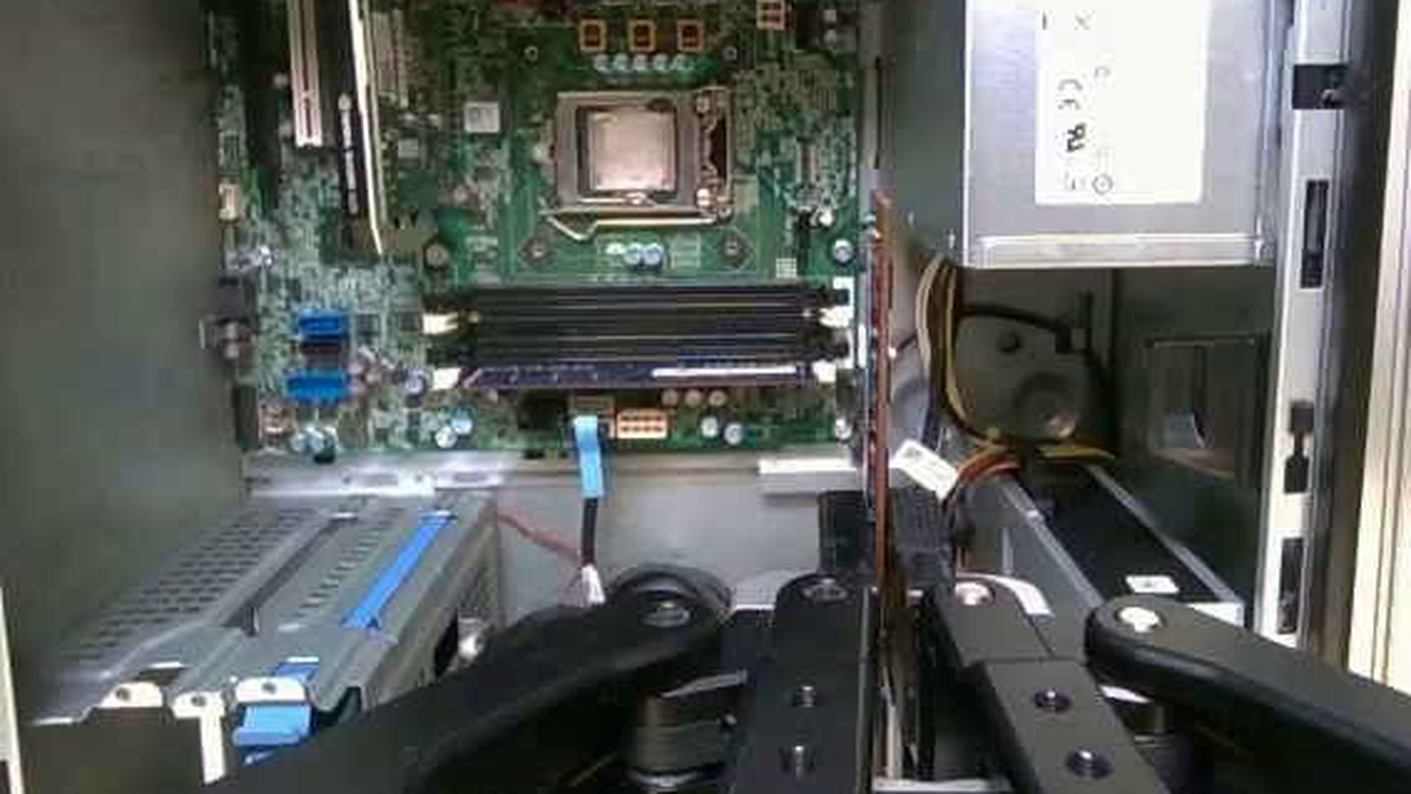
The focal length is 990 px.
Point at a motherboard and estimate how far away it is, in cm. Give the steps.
Pixel: (538, 110)
Edges: (215, 109), (862, 95)
Span in the image = sqrt((862 - 215)^2 + (109 - 95)^2) = 647 px
Actual span ≈ 24.4 cm
Distance from the camera = focal length * actual span / span in the image = 990 * 24.4 / 647 = 37.3 cm
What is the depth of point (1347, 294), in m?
0.243
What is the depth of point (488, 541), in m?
0.395
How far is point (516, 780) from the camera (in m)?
0.093
